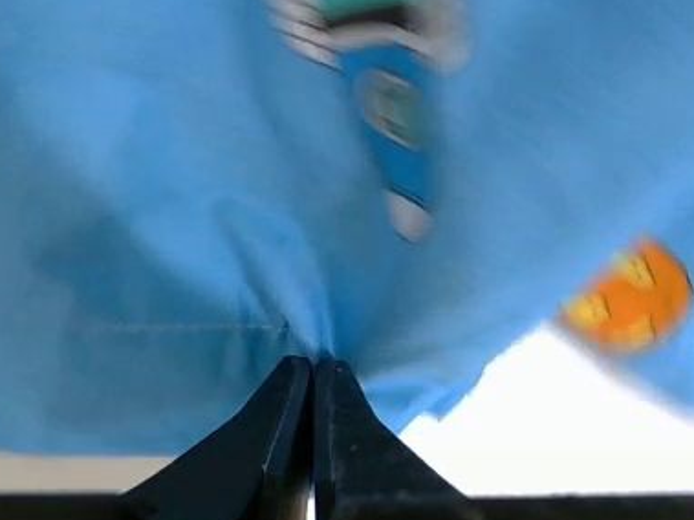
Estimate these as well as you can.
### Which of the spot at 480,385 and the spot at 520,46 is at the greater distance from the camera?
the spot at 480,385

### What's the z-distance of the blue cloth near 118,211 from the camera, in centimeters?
The blue cloth near 118,211 sits about 14.2 cm away.

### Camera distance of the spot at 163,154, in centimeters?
About 14.4 cm.

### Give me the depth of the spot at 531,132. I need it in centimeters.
Close to 14.4 cm.

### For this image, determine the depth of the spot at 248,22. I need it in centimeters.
It's roughly 14.5 cm from the lens.

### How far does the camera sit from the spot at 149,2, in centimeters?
Its depth is about 14.2 cm.

